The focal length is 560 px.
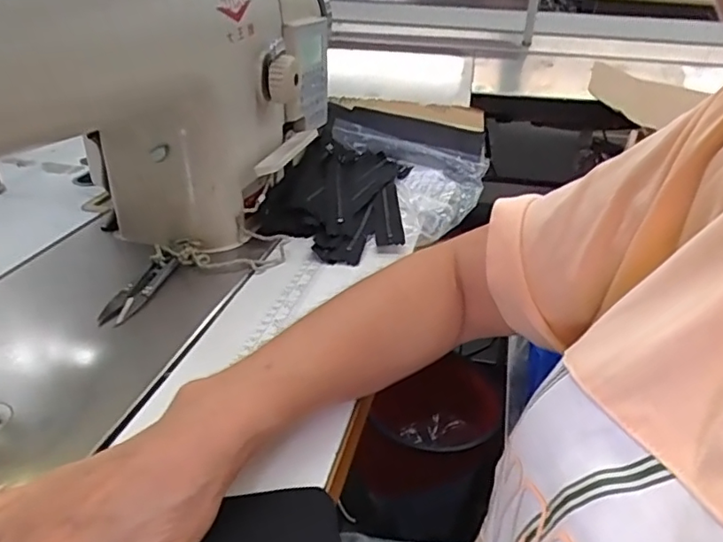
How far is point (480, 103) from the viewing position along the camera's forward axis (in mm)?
1028

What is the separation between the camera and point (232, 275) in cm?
47.1

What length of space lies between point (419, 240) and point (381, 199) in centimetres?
8.6

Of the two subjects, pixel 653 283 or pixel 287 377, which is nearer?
pixel 653 283

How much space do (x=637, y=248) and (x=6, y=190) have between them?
595 mm

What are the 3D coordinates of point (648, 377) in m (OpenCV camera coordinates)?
(0.097, 0.036, 0.192)

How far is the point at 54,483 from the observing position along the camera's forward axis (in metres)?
0.243

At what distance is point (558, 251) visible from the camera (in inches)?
11.89

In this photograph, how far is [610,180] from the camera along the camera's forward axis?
11.42 inches

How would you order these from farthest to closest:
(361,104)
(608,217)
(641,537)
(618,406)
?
(361,104)
(608,217)
(618,406)
(641,537)

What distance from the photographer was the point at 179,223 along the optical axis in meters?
0.511

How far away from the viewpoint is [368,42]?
113.0 cm

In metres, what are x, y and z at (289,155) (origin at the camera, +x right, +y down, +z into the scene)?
(-0.065, -0.104, 0.508)

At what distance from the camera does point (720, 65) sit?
1.055 metres

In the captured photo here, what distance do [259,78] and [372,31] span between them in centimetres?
71.7

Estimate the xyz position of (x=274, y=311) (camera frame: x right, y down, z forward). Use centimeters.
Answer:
(-6.5, 3.0, 42.1)

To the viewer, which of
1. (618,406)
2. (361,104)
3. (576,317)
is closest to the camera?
(618,406)

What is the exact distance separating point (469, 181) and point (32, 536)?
21.88 inches

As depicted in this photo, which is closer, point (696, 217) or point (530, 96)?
point (696, 217)

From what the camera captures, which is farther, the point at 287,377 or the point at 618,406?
the point at 287,377

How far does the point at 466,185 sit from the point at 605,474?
1.651 feet

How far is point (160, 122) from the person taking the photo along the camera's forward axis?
16.34 inches

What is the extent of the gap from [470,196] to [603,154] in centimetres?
224.8
